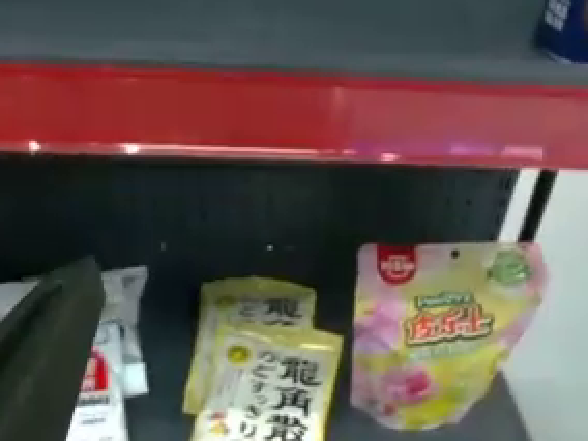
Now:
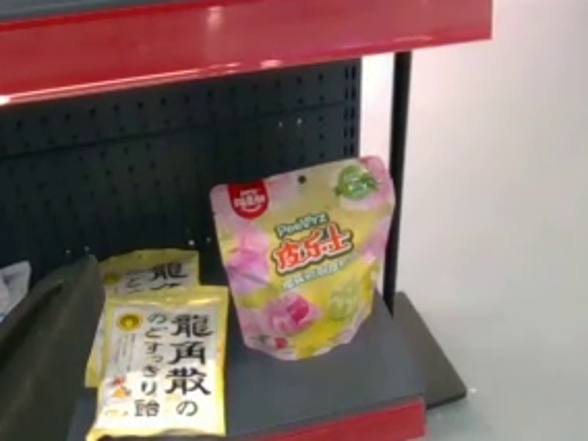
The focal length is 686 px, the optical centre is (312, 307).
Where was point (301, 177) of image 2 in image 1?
[454, 251]
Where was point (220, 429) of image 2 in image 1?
out of view
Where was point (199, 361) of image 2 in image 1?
[303, 412]
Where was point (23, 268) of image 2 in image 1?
[141, 272]
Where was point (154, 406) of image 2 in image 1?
out of view
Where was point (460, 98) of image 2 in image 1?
hidden
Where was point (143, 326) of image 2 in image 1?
[252, 361]
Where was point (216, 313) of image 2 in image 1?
[326, 363]
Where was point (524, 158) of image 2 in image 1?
out of view
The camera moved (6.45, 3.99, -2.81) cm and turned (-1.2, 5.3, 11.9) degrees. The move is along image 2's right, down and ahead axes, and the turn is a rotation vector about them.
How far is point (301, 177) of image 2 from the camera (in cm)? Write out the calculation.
Match in image 1: (454, 251)
Lens distortion: small
With the camera's turn undone = (454, 251) rotated by (1.2, -5.3, -11.9) degrees = (374, 216)
Disparity in x = 374 - 301 = 73 px
Pixels from centre = 374 - 312 = 62 px
Depth = (focal length · move right - pixels from centre · move ahead) / disparity = (686 · 6.45 - 62 · (-2.81)) / 73 = (4424.7 - (-174.22)) / 73 = 4598.92 / 73 = 63.0 cm
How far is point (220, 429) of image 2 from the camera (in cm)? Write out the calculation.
Match in image 1: out of view, so can't triangulate
Depth ≈ 66.3 cm
